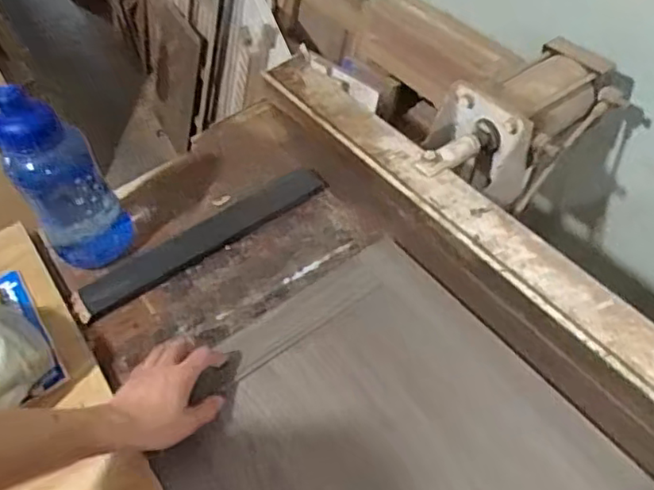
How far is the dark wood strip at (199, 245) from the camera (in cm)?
85.4
